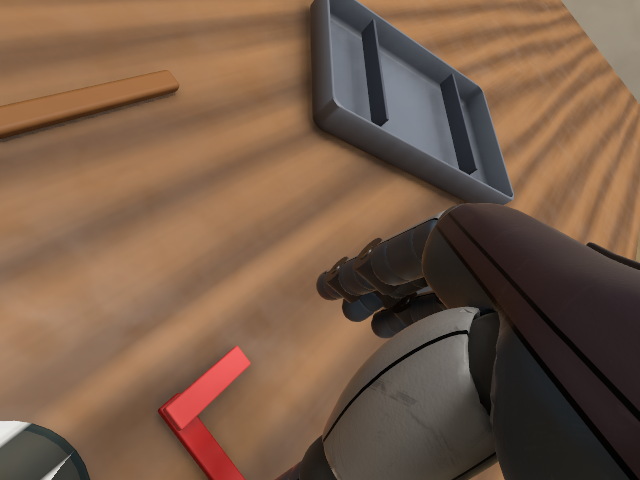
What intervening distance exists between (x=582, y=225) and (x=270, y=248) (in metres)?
0.495

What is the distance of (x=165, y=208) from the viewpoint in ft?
0.852

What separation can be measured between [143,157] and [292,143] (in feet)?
0.379

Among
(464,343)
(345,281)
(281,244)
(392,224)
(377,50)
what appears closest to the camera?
(464,343)

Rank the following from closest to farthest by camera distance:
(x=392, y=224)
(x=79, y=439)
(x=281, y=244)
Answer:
(x=79, y=439) → (x=281, y=244) → (x=392, y=224)

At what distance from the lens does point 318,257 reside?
31.2cm

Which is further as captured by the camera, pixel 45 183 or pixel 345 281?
pixel 45 183

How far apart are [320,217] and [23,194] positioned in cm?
17.5

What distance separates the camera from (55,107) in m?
0.239

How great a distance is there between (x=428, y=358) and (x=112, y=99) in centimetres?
24.6

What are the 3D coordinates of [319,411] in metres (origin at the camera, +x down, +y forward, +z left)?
(0.093, 0.260, 0.000)

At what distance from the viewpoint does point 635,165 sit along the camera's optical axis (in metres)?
0.935

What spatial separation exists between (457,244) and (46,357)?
176 mm

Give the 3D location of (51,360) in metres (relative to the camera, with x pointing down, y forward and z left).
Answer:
(0.049, 0.195, 0.109)

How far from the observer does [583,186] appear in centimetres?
69.2

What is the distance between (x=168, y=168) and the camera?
0.273 m

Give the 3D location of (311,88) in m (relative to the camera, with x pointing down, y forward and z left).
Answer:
(-0.123, 0.390, 0.007)

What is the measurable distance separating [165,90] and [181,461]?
206mm

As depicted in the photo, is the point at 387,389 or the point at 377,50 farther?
the point at 377,50

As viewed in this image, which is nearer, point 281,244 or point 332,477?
point 332,477

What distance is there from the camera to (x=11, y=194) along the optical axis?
21.5 cm

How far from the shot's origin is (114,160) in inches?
10.01

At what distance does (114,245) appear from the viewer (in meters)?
0.233
